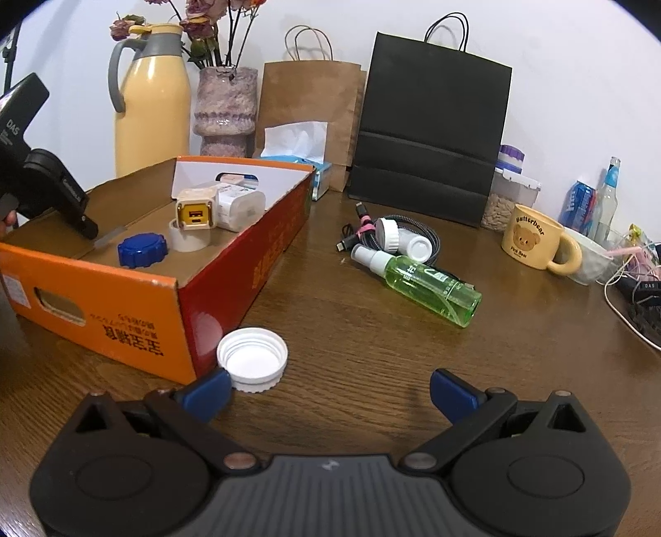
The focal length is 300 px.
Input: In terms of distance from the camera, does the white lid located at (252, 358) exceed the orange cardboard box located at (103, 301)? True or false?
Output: True
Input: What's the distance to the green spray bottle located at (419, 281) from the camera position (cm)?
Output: 25
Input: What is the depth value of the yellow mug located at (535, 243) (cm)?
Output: 39
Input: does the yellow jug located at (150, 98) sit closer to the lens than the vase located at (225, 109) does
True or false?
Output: True
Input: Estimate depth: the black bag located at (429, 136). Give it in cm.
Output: 47
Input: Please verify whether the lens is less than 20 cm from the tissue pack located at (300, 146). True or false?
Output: False
